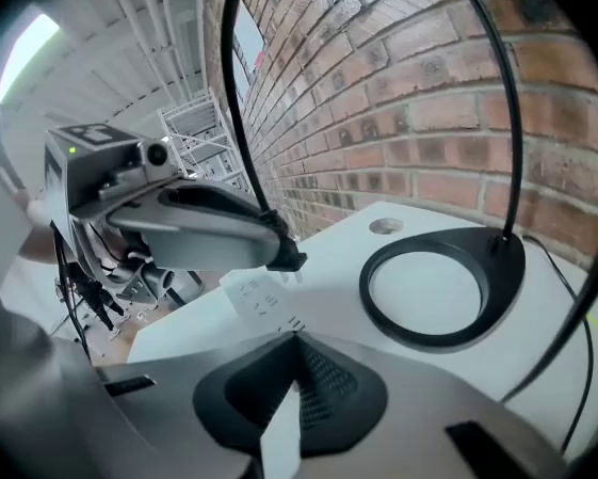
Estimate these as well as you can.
Between the spot at (435, 249) and the spot at (375, 341), the nearer to the camera turns out to be the spot at (375, 341).
The spot at (302, 157) is farther from the camera than the spot at (369, 123) by 292 millimetres.
The spot at (289, 159) appears at a camera distance of 655 millimetres.
Seen from the camera, the spot at (376, 121) lies at a depth of 249 millimetres.
Straight-line distance, the spot at (376, 121) to the spot at (289, 159): 463 millimetres.
The spot at (324, 230) is at a depth of 305 millimetres.
